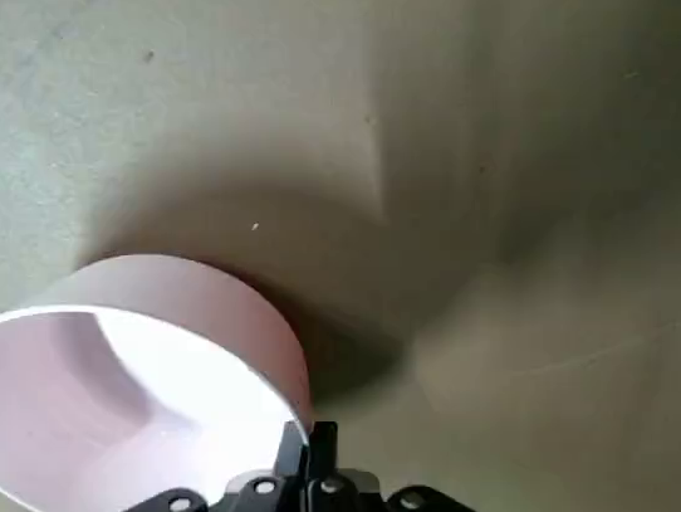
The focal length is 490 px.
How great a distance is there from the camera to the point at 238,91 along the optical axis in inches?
5.28

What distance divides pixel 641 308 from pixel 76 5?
0.648 ft

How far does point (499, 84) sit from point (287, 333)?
101mm

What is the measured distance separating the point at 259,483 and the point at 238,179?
0.282 ft

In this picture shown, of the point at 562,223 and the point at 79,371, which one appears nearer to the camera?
the point at 562,223

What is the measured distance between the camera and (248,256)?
164 mm

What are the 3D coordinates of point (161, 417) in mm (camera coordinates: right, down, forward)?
(-77, 69, 207)

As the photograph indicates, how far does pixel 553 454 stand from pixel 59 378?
0.696 ft

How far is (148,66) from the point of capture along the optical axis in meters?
0.131

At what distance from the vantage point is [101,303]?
12.3cm

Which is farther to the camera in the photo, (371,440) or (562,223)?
(371,440)

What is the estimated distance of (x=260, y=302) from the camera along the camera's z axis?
162 mm

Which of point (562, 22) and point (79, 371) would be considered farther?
point (79, 371)

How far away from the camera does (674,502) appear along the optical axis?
0.237m

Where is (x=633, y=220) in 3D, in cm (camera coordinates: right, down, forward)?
(9.2, -1.1, 15.2)

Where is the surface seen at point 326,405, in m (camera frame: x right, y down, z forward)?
(-0.006, 0.064, 0.205)

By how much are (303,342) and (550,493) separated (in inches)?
6.10

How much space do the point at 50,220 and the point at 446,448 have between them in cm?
18.4

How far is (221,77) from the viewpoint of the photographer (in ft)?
0.434

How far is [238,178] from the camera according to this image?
14.8cm

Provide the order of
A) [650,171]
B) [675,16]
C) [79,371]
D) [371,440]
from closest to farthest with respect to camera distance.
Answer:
[675,16] → [650,171] → [79,371] → [371,440]

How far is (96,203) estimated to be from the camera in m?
0.155

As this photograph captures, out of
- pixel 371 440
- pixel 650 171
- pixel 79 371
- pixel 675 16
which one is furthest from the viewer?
pixel 371 440
